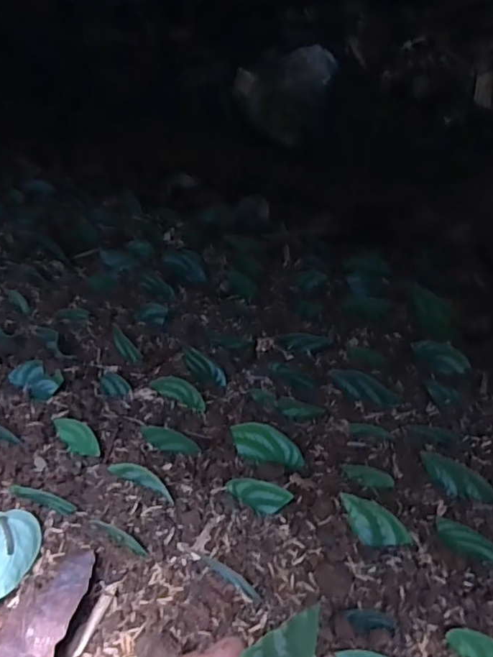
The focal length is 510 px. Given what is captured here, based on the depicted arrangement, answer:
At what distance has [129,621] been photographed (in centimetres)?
28.5

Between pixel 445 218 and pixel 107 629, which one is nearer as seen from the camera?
pixel 107 629

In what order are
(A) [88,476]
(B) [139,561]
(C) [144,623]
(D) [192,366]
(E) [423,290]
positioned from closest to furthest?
(C) [144,623]
(B) [139,561]
(A) [88,476]
(D) [192,366]
(E) [423,290]

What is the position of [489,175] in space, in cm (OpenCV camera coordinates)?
(28.0, -17.6, 57.7)

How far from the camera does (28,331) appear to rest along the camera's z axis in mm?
477

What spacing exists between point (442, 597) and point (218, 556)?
0.442ft

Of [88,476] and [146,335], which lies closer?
[88,476]

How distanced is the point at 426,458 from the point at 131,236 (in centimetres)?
42.6

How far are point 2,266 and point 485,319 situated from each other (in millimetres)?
505

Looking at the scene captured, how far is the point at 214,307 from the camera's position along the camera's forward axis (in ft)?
1.679

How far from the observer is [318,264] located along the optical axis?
1.818ft

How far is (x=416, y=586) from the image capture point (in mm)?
301

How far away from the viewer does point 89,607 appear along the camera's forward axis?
290mm

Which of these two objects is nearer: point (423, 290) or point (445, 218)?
point (423, 290)

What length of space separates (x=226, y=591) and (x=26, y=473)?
167mm

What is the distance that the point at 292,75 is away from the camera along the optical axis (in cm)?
59.5

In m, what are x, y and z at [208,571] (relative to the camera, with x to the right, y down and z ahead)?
(-0.023, 0.148, 0.312)

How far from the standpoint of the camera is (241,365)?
0.451m

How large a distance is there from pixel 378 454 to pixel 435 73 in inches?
18.29

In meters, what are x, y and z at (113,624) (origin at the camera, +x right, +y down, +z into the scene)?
(-0.074, 0.164, 0.286)

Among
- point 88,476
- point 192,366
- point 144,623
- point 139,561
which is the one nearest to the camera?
point 144,623

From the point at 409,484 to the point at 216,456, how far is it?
13.8 centimetres

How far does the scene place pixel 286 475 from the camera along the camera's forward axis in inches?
14.12
